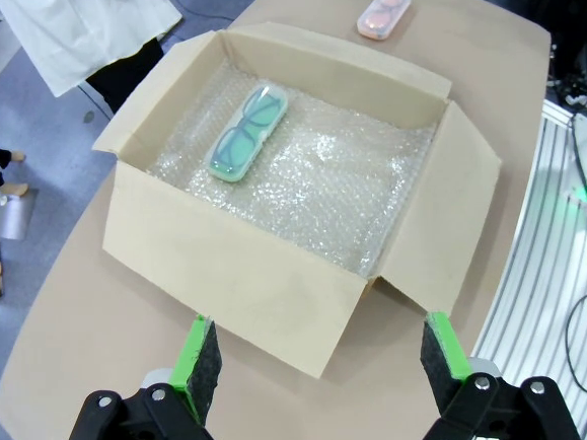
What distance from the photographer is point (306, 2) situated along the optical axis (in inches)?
25.87

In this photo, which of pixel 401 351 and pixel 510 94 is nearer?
pixel 401 351

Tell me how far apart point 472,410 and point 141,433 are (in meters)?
0.090

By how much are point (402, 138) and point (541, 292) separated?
383mm

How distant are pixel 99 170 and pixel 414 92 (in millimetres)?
1666

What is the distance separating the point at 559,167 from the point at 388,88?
0.479 m

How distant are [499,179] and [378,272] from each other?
28.1 centimetres

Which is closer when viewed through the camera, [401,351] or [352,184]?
[401,351]

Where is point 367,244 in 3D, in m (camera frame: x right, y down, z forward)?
(0.094, 0.031, 0.458)

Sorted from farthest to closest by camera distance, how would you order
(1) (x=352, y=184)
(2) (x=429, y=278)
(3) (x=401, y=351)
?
(1) (x=352, y=184) > (3) (x=401, y=351) > (2) (x=429, y=278)

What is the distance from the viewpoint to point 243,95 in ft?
1.817

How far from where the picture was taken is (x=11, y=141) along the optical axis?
1.858m

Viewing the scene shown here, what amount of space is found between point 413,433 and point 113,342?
0.410 meters

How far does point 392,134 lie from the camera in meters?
0.510

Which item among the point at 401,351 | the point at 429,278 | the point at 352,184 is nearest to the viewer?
the point at 429,278

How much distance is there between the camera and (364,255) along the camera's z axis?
1.490 ft

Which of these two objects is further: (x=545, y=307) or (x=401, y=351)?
(x=545, y=307)

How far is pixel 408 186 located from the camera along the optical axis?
47.2 cm

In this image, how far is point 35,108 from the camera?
1.928 m

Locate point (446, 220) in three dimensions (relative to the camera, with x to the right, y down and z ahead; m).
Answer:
(0.171, 0.000, 0.388)

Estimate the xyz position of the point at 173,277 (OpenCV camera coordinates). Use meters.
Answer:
(-0.145, 0.069, 0.426)

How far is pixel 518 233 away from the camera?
0.597 meters

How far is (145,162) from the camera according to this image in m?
0.496
